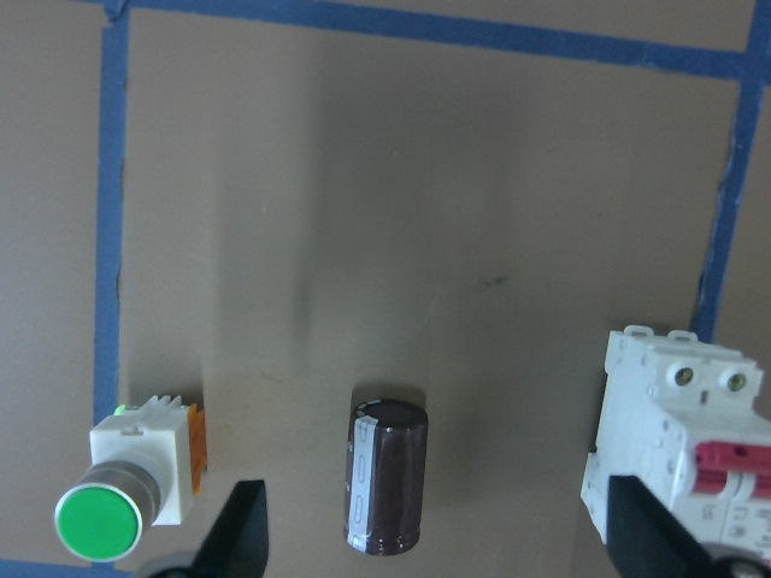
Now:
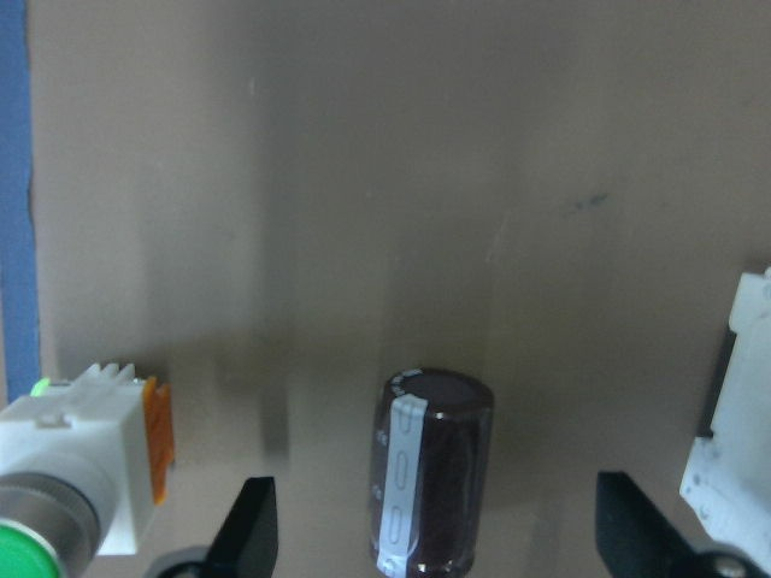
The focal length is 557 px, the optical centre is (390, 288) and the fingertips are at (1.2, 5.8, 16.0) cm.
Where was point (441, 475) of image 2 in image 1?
[388, 471]
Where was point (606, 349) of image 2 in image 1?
[515, 385]
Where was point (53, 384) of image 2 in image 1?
[127, 408]
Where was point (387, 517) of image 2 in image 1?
[353, 504]
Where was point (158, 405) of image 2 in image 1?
[197, 424]
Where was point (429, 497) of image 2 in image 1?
[380, 487]
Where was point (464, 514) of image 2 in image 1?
[407, 501]
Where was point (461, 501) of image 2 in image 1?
[404, 491]
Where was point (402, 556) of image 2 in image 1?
[363, 532]
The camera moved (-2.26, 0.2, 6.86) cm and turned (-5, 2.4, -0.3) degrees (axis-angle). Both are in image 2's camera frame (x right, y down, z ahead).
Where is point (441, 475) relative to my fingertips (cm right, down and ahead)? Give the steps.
Match in image 1: (388, 471)
Lens distortion: small
Corrected for the turn = (388, 471) rotated by (5, -2.4, 0.3) degrees = (364, 419)
Disparity in x = 364 - 441 = -77 px
Pixels from centre = 364 - 390 = -26 px
Depth = (focal length * move right - pixels from centre * move ahead) / disparity = (557 * (-2.26) - (-26) * 6.86) / (-77) = (-1258.82 - (-178.36)) / (-77) = -1080.46 / (-77) = 14.0 cm
Right of the camera = (x - centre x) * depth / focal length = (441 - 390) * 14.0 / 557 = 1.3 cm
Down from the camera = (y - centre y) * depth / focal length = (475 - 288) * 14.0 / 557 = 4.7 cm
Offset = (right, down, depth) - fingertips = (1.3, 4.7, 14.0) - (1.2, 5.8, 16.0) = (0.1, -1.1, -2.0) cm
If I closed now, would that point be between the fingertips? maybe
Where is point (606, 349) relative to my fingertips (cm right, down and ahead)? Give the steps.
Match in image 1: (515, 385)
Lens distortion: small
Corrected for the turn = (515, 385) rotated by (5, -2.4, 0.3) degrees = (489, 336)
Disparity in x = 489 - 606 = -117 px
Pixels from centre = 489 - 390 = 99 px
Depth = (focal length * move right - pixels from centre * move ahead) / disparity = (557 * (-2.26) - 99 * 6.86) / (-117) = (-1258.82 - 679.14) / (-117) = -1937.96 / (-117) = 16.6 cm
Right of the camera = (x - centre x) * depth / focal length = (606 - 390) * 16.6 / 557 = 6.4 cm
Down from the camera = (y - centre y) * depth / focal length = (349 - 288) * 16.6 / 557 = 1.8 cm
Offset = (right, down, depth) - fingertips = (6.4, 1.8, 16.6) - (1.2, 5.8, 16.0) = (5.2, -4.0, 0.6) cm
If I closed now, would that point be between the fingertips? no
